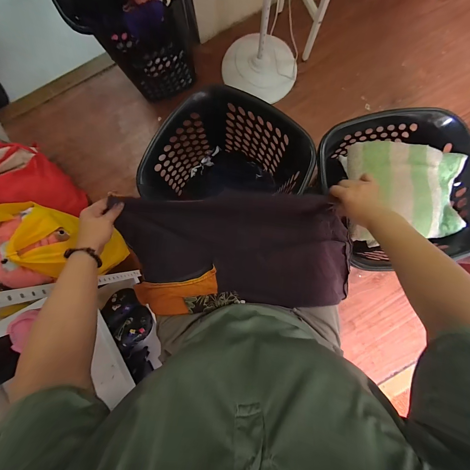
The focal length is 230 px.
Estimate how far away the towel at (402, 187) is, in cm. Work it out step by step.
Opposite edges: (338, 158), (467, 158)
Actual size ~ 33.7 cm
Apparent size = 467 - 338 = 129 px
Distance from the camera = focal length * actual size / apparent size = 230 * 33.7 / 129 = 60.1 cm
